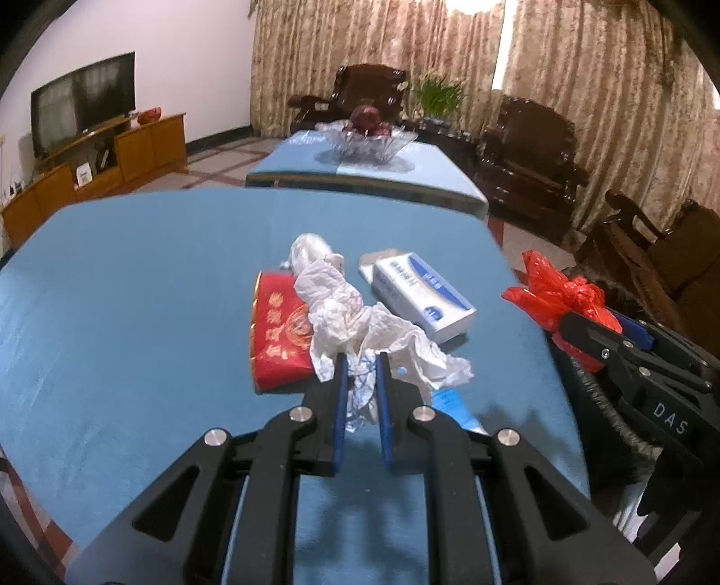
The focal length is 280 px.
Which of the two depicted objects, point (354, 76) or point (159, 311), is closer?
point (159, 311)

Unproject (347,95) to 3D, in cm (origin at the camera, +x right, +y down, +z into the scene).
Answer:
(-13.9, -200.7, 225.1)

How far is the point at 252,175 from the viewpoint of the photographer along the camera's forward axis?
1.874 feet

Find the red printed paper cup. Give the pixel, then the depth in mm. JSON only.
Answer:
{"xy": [279, 333], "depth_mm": 208}

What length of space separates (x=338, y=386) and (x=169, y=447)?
17.0 cm

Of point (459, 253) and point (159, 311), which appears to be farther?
point (459, 253)

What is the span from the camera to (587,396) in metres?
0.185

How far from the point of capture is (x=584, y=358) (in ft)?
0.397

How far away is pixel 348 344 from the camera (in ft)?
0.388

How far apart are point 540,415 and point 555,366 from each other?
0.230 ft

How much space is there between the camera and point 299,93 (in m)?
2.649

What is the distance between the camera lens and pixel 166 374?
0.634ft

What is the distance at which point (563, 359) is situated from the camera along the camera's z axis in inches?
8.90

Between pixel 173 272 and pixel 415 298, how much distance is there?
0.290 m

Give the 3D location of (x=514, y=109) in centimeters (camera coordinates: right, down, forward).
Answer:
(135.0, -164.5, 174.9)

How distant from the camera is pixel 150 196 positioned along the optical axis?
46.5 centimetres

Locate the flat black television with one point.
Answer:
(83, 104)

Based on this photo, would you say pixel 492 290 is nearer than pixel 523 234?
Yes

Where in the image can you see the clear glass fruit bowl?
[369, 140]

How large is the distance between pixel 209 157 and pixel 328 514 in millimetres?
3248
